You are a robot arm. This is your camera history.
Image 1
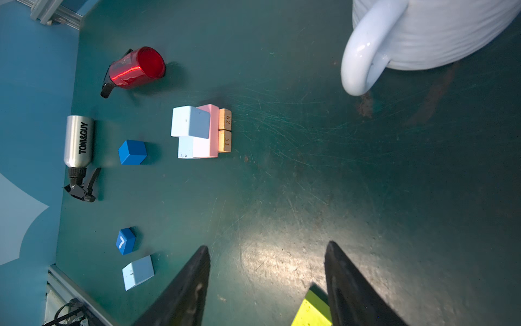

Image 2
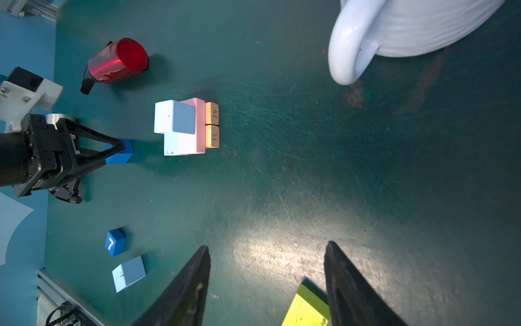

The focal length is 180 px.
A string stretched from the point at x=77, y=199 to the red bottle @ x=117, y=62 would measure 12.3 in.
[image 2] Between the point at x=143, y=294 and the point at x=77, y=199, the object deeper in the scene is the point at x=77, y=199.
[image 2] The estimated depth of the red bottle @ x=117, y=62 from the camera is 10.8 in.
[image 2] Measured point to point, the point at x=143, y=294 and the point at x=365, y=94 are 15.8 in apart.
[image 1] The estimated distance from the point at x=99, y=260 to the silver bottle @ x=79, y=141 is 9.9 in.
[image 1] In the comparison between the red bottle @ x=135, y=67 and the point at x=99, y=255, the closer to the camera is the red bottle @ x=135, y=67.
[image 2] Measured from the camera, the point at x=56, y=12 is 21.3 in away.
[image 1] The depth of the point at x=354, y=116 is 6.6 in.
